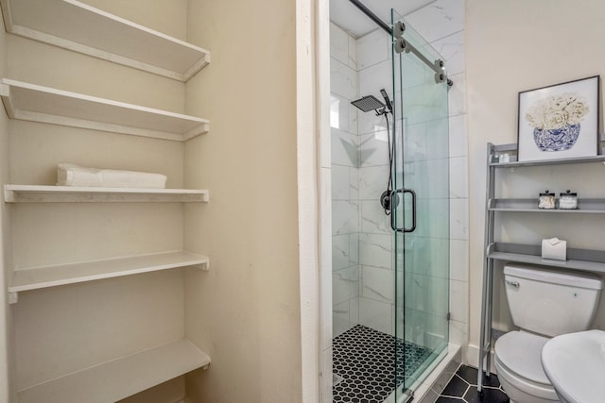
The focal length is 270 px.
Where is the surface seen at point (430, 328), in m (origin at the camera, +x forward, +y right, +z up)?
(1.81, 0.85, -0.85)

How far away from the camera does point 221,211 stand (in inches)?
48.1

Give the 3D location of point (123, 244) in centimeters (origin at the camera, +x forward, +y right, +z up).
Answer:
(134, -88, -21)

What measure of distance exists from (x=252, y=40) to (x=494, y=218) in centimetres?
184

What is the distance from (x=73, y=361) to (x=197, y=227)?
2.51ft

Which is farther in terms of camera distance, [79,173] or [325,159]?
[79,173]

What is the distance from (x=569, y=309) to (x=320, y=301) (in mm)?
1512

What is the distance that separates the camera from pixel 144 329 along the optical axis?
1398mm

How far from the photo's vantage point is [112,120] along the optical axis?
4.13 ft

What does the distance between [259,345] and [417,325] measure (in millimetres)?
1095

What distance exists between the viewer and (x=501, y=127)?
1.81 metres

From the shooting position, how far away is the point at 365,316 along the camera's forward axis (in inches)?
102

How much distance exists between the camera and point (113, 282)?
1.32 metres

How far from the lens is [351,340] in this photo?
92.7 inches

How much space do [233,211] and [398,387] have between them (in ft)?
4.18

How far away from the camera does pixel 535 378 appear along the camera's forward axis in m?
1.22

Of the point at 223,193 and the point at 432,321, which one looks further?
the point at 432,321

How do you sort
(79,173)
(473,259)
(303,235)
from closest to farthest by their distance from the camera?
(303,235) < (79,173) < (473,259)

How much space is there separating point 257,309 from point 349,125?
1.95 meters

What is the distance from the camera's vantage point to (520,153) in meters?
1.68

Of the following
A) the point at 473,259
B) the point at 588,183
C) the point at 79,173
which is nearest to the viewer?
the point at 79,173

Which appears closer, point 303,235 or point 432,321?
point 303,235

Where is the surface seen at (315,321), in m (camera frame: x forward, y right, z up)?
(0.87, 0.04, -0.38)
